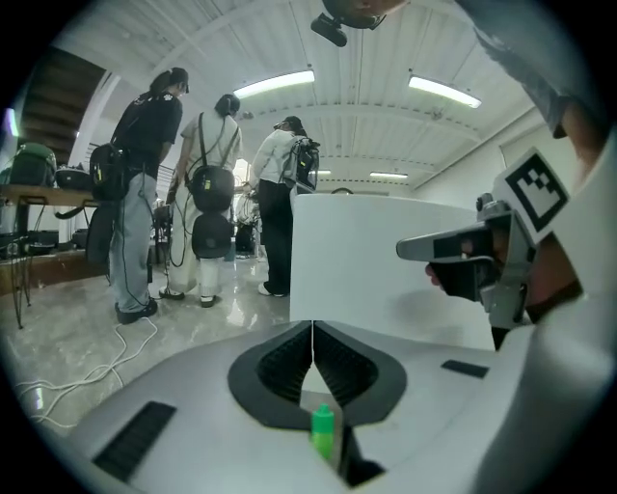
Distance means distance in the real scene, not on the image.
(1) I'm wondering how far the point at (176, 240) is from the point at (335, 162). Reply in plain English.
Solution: The distance of the point at (335, 162) from the point at (176, 240) is about 452.6 cm.
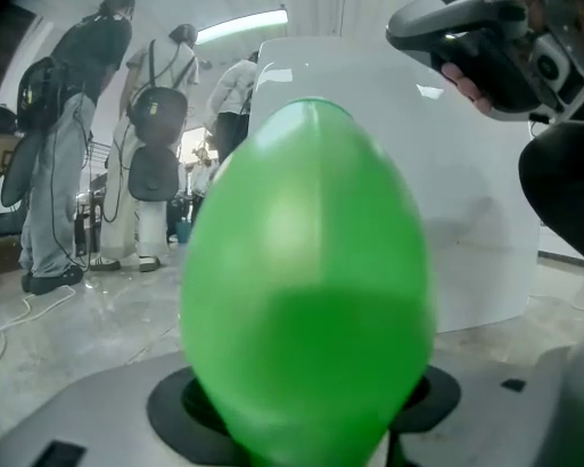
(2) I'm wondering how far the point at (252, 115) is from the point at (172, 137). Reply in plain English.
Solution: The distance of the point at (172, 137) from the point at (252, 115) is about 75.5 cm.
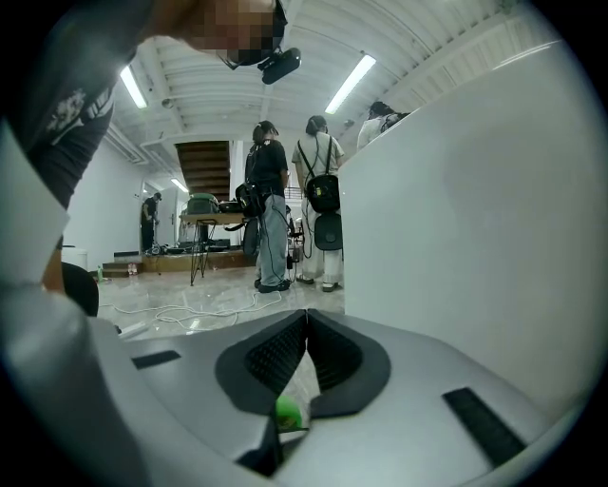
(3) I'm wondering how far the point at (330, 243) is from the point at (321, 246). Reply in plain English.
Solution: The distance of the point at (321, 246) from the point at (330, 243) is about 6.7 cm.
